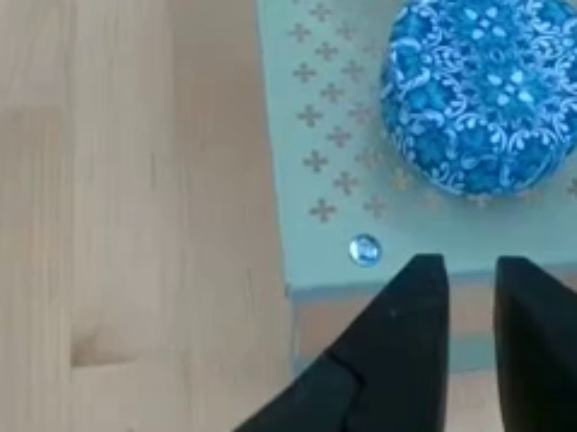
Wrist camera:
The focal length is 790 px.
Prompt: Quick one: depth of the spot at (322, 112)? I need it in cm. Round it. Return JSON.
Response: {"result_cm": 24}

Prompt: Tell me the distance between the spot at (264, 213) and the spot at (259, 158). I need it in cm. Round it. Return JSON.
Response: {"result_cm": 3}

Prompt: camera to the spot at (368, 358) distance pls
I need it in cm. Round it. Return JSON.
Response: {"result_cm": 7}

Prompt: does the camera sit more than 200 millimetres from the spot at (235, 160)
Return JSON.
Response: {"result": true}

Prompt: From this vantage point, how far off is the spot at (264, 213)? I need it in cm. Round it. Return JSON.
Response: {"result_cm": 38}

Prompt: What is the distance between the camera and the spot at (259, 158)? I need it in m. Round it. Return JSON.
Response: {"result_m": 0.39}

